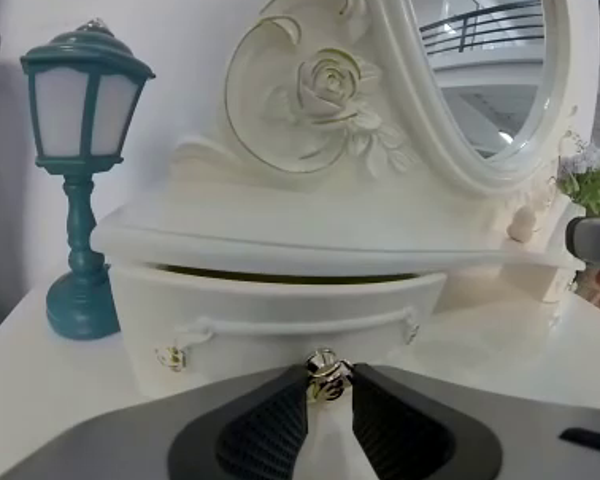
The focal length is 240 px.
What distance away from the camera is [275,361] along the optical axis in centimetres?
10.8

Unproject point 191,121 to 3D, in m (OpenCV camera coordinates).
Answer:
(-0.089, -0.095, 0.177)

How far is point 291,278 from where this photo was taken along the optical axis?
0.103 metres

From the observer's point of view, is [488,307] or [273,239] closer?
[273,239]

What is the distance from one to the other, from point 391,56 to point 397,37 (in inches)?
0.81

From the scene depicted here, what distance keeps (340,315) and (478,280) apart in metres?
0.376

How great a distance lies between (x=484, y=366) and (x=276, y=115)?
0.959 ft

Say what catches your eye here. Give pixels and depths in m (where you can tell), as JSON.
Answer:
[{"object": "raised shelf", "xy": [294, 242], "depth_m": 0.098}, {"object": "small metal knob", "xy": [327, 379], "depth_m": 0.099}, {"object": "counter", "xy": [42, 369]}]

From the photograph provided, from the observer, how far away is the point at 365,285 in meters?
0.114

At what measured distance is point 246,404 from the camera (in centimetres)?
6.6

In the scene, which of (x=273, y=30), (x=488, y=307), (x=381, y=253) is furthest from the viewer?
(x=488, y=307)

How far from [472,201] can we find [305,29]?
31.1 centimetres

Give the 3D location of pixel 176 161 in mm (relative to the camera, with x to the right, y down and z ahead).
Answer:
(-102, -64, 184)

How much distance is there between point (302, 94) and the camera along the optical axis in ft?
0.585

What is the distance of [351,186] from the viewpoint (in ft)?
0.785

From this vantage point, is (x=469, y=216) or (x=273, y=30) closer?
(x=273, y=30)

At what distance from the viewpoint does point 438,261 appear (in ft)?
0.435

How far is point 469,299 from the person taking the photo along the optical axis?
282 millimetres
